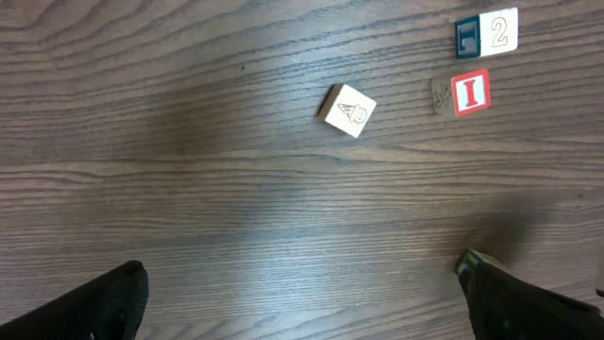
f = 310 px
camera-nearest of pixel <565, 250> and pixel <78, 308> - Pixel <78, 308>.
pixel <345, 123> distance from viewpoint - 9.0 inches.
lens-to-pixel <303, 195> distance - 10.7 inches.
